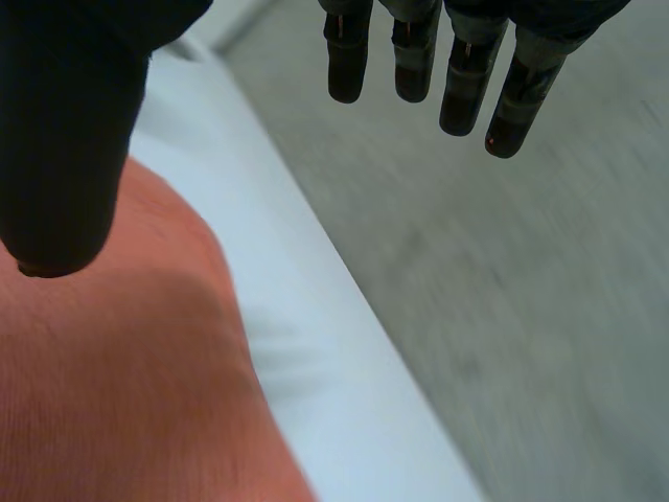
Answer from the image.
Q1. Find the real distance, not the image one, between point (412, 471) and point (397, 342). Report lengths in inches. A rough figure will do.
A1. about 8 in

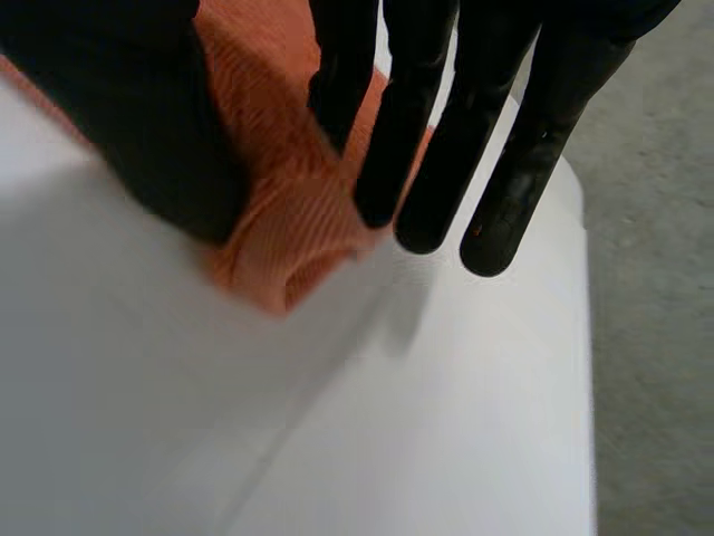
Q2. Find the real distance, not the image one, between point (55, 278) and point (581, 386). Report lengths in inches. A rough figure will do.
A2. about 9 in

